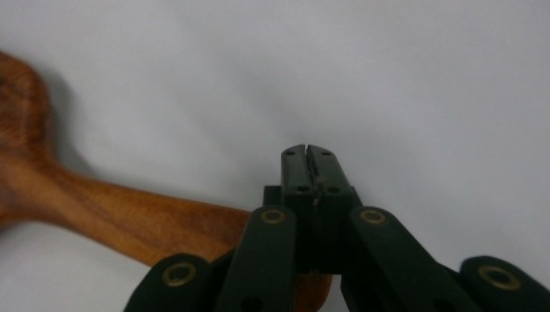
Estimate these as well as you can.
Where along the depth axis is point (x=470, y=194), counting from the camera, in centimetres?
12.7
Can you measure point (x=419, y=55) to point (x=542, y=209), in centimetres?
9.1
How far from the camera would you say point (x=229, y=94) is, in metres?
0.127
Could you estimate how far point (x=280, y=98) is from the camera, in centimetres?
13.0
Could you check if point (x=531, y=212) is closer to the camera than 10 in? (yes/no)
Yes.
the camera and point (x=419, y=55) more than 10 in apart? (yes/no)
No.
